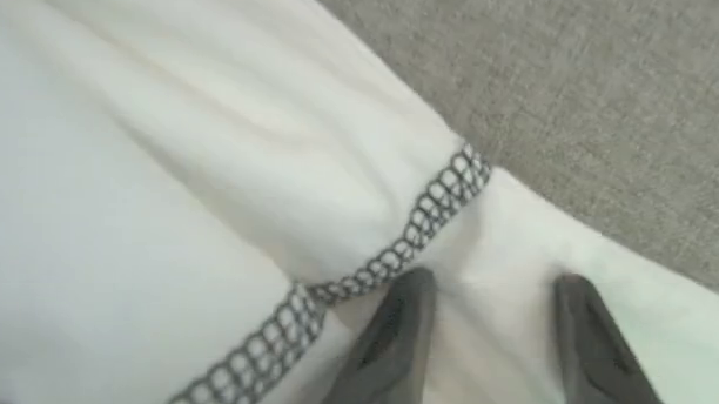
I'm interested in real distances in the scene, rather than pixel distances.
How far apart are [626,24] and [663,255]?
0.135 ft

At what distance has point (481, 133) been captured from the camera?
98 mm

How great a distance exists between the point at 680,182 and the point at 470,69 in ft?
0.138

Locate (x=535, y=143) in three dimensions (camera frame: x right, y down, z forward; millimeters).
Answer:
(30, -10, 97)

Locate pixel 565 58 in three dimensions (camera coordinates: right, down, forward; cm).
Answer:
(3.6, -2.5, 9.7)

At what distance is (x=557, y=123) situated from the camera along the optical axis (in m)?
0.097

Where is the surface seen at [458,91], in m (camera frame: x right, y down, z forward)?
(0.017, -0.019, 0.099)

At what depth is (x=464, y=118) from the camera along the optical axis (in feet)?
0.321

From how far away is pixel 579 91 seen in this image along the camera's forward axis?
0.096 meters

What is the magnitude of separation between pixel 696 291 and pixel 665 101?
0.113ft

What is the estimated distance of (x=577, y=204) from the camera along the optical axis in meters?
0.095

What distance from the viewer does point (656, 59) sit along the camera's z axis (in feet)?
0.311

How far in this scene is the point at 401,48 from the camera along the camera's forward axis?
100 mm

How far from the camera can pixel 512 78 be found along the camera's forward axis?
0.098 m

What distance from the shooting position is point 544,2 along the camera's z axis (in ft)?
0.321

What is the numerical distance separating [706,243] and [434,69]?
0.057 m
